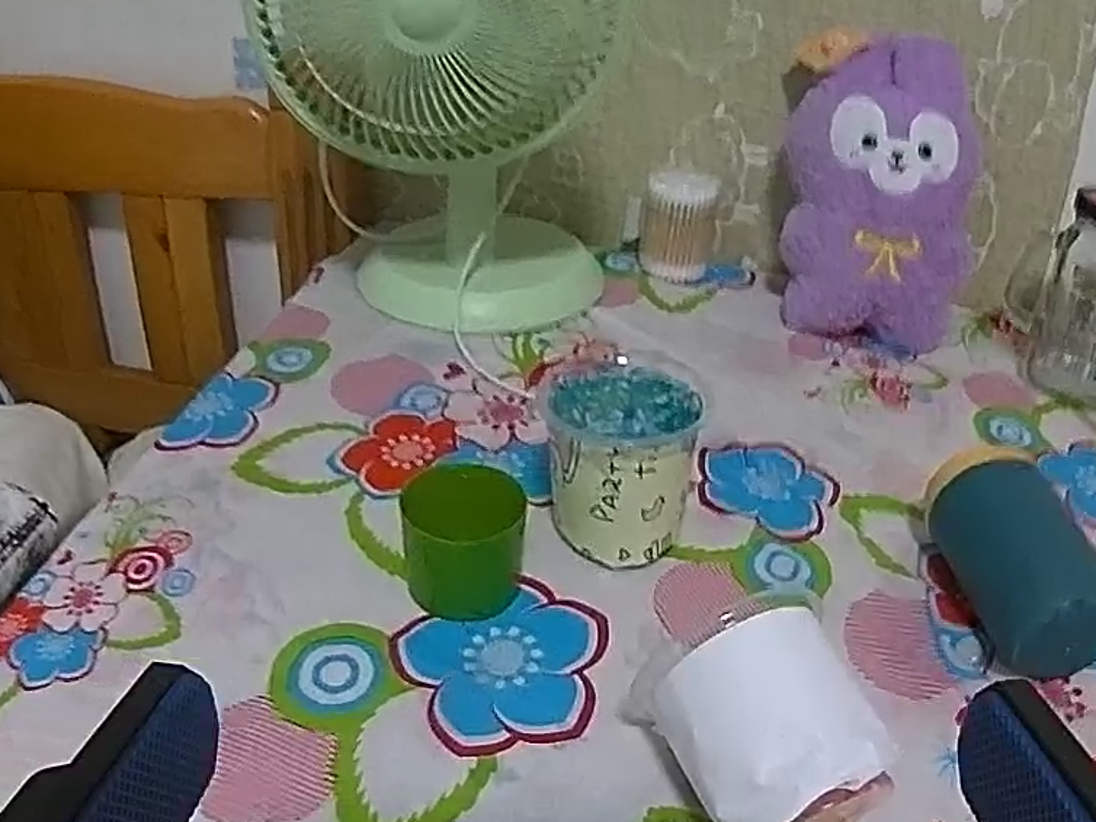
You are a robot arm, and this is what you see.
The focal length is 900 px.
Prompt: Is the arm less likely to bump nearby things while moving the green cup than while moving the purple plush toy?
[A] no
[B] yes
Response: B

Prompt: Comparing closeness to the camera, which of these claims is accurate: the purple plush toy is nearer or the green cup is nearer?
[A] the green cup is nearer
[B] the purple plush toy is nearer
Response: A

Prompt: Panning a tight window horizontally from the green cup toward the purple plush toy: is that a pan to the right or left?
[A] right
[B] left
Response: A

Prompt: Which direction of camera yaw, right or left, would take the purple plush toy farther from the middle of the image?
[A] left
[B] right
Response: A

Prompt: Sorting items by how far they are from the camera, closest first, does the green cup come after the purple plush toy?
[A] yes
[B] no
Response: B

